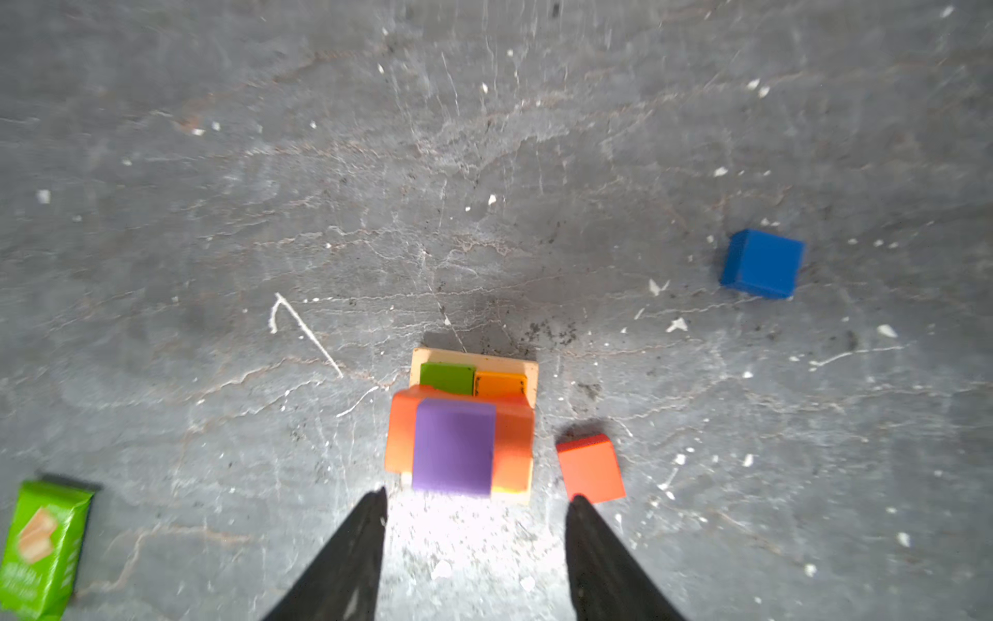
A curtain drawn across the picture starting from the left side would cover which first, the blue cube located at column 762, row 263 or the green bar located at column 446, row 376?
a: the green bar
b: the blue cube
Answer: a
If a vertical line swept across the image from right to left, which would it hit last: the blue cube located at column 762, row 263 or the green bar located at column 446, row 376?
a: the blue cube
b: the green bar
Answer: b
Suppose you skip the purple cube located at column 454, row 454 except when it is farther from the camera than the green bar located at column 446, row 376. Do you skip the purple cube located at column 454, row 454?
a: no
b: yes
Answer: b
